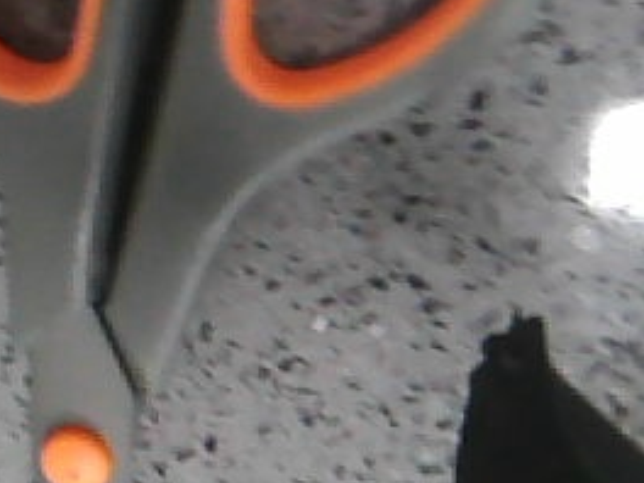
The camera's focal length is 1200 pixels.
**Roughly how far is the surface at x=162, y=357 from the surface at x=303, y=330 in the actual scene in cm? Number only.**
2.1

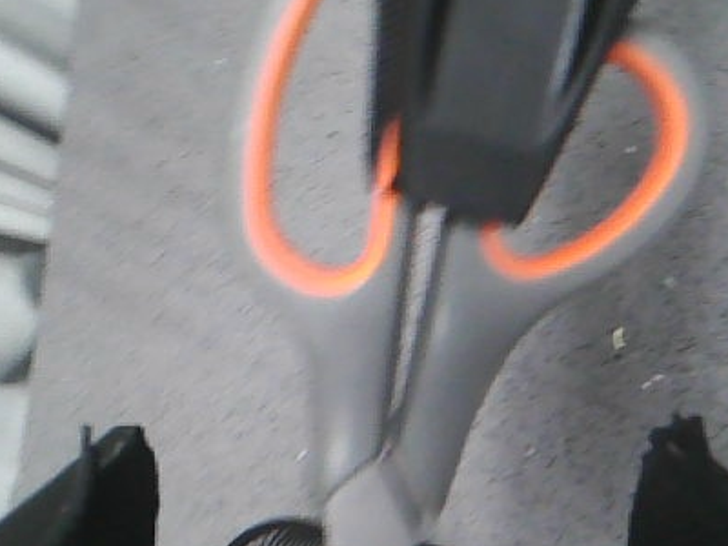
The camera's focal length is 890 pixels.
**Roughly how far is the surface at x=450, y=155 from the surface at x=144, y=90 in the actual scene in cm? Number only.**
54.1

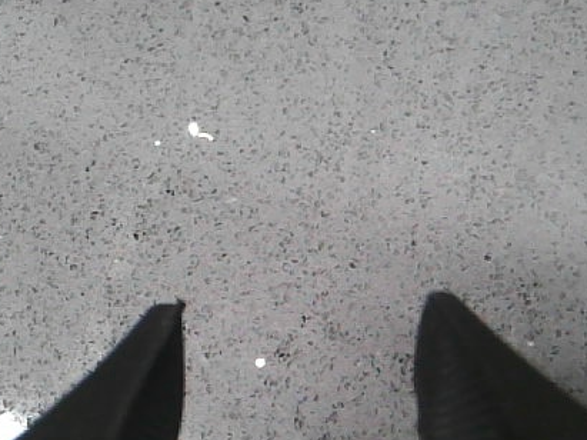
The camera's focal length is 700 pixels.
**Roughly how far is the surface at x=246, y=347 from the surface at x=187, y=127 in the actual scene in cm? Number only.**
10.5

